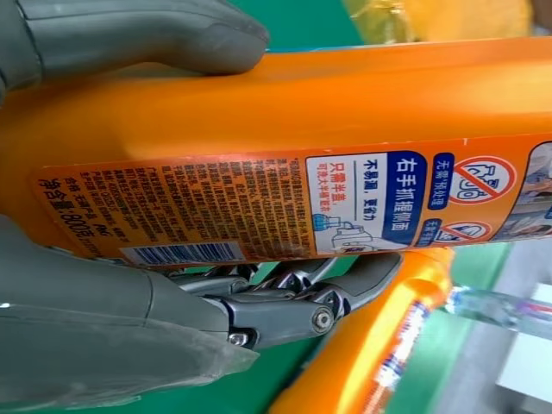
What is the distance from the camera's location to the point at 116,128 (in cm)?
9.9

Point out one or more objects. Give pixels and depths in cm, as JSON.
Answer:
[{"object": "bottle", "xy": [354, 147], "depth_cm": 9.8}]

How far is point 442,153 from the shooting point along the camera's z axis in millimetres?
99

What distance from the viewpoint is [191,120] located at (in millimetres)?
99

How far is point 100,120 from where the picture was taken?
0.099m

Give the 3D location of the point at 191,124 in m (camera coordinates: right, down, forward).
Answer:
(-0.021, -0.021, 0.099)

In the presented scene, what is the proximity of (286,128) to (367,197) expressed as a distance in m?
0.031

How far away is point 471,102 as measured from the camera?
9.6cm

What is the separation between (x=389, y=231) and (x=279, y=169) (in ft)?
0.137

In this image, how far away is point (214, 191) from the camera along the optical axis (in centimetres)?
10.6

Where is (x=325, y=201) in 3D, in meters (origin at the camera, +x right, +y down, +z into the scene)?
(0.014, -0.002, 0.109)

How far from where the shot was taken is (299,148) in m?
0.098

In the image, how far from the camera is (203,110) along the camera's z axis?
0.325ft

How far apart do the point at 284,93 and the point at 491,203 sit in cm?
6.8
